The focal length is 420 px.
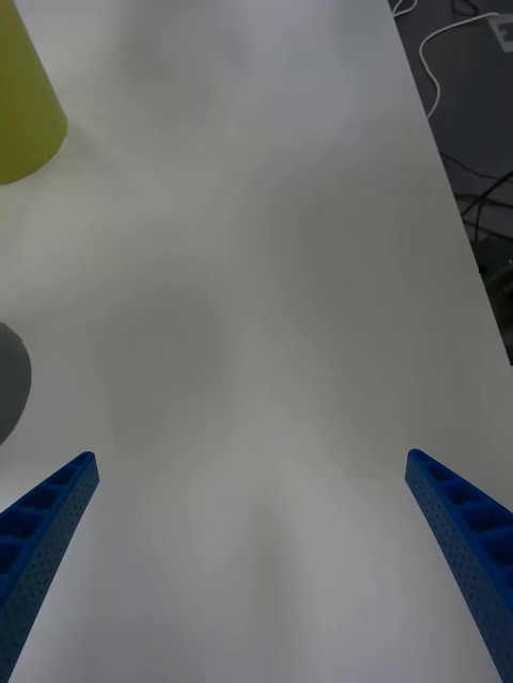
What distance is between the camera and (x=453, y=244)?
0.41 meters

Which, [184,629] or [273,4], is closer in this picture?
[184,629]

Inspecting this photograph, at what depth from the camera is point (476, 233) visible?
1.35 m

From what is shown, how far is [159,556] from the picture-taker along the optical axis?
323mm

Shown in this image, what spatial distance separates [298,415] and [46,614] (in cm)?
24.6

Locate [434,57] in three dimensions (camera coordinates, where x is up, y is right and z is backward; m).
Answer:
(1.132, 0.708, -1.637)

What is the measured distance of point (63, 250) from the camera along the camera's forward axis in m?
0.45

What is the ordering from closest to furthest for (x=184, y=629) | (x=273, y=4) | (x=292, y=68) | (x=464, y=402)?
(x=184, y=629), (x=464, y=402), (x=292, y=68), (x=273, y=4)

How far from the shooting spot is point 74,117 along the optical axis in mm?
531

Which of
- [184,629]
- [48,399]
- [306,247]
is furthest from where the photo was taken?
[306,247]

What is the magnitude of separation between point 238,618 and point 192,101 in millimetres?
556

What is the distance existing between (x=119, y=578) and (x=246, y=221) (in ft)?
1.14

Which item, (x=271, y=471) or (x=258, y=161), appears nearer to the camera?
(x=271, y=471)

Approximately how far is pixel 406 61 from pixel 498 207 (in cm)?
104.8

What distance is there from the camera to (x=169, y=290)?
1.371ft

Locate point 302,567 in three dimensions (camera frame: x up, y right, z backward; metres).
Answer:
(-0.167, 0.036, -0.312)

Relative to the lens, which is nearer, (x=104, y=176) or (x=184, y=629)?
(x=184, y=629)

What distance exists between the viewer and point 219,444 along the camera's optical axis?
1.159 ft

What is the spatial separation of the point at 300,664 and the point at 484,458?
0.20 m

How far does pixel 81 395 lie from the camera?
38.2 centimetres

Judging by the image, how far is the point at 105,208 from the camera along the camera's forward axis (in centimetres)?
46.7

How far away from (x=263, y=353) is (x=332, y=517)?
14.8 cm

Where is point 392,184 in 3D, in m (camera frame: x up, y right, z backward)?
(0.172, 0.148, -0.449)
